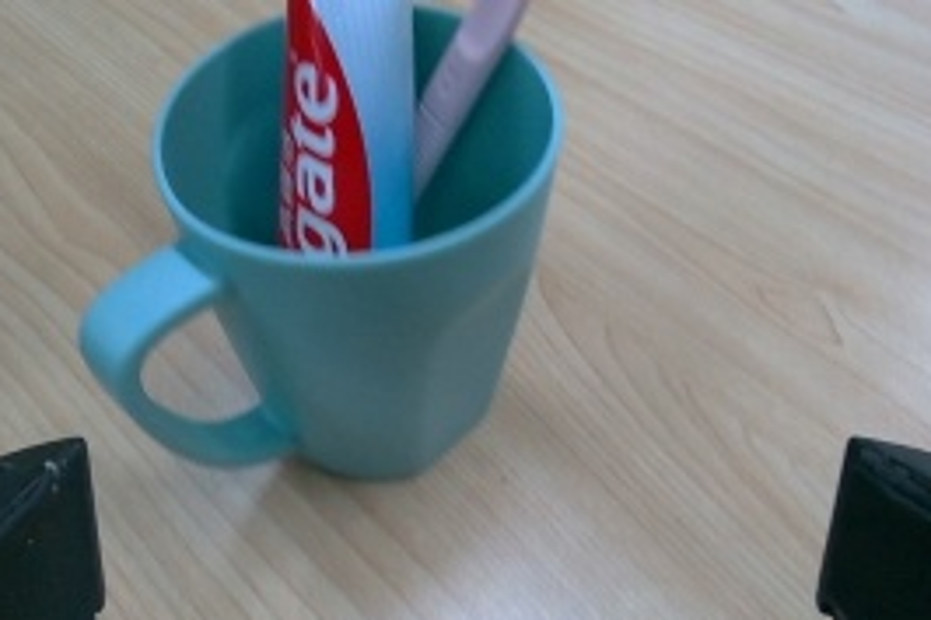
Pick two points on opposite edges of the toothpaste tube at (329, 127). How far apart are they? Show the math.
Real size ≈ 2.7 cm
Endpoints: (285, 127), (411, 127)
Size in the image = 411 − 285 = 126 px
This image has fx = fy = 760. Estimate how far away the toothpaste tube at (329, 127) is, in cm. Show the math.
Distance = focal length × real size / size in the image = 760 × 2.7 / 126 = 16.3 cm
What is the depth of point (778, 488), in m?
0.220
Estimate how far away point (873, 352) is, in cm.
24.4
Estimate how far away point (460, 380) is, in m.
0.193
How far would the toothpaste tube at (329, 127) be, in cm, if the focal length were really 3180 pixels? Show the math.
Distance = focal length × real size / size in the image = 3180 × 2.7 / 126 = 68.1 cm
